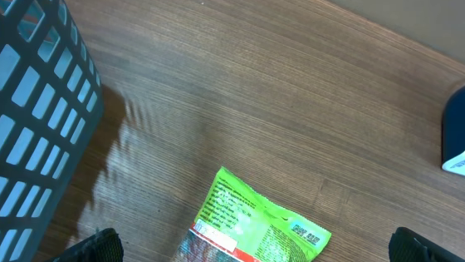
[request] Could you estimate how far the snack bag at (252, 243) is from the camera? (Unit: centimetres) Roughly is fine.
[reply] 27 centimetres.
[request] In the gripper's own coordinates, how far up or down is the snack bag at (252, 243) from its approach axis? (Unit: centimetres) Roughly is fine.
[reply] 13 centimetres down.
